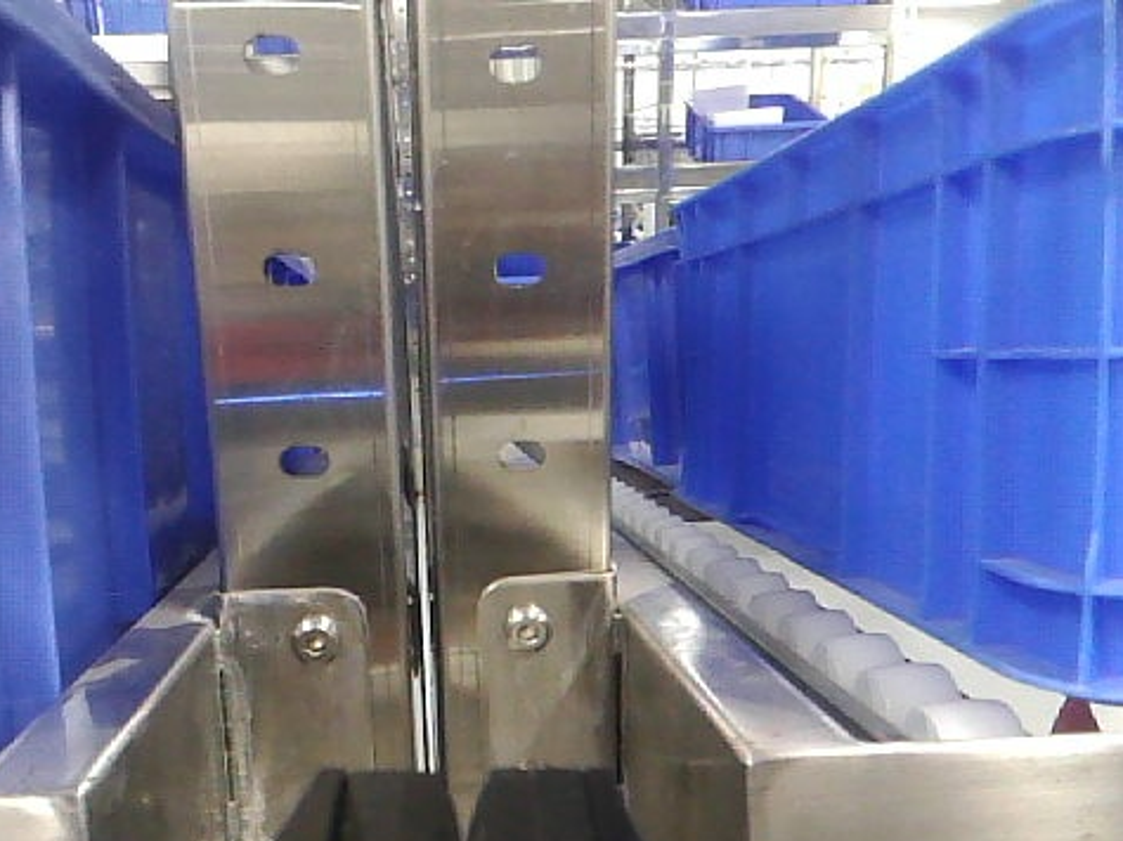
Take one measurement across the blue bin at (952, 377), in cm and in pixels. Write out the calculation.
Actual span ≈ 15.0 cm
Edges: (952, 55), (952, 641)
Span in the image = 641 - 55 = 586 px
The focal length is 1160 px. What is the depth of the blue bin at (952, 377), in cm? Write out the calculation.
Distance = focal length · actual span / span in the image = 1160 · 15.0 / 586 = 29.7 cm
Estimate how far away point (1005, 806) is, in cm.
20.1
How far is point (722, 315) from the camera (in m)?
0.527
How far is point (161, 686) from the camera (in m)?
0.260
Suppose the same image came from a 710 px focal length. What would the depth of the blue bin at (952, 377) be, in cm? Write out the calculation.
Distance = focal length · actual span / span in the image = 710 · 15.0 / 586 = 18.2 cm
